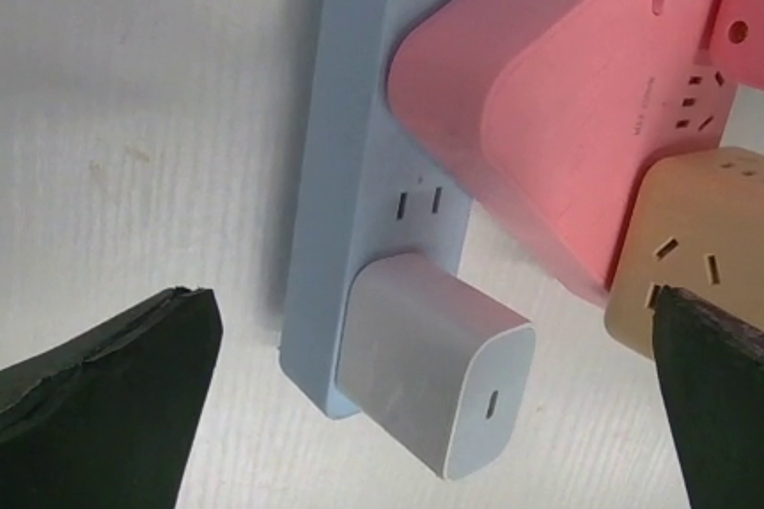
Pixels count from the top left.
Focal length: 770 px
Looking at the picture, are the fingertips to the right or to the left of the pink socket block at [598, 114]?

Left.

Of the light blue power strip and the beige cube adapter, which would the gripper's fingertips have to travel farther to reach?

The beige cube adapter.

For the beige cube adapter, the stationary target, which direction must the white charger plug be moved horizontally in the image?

Right.

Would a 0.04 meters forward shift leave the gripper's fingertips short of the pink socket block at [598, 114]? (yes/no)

Yes.

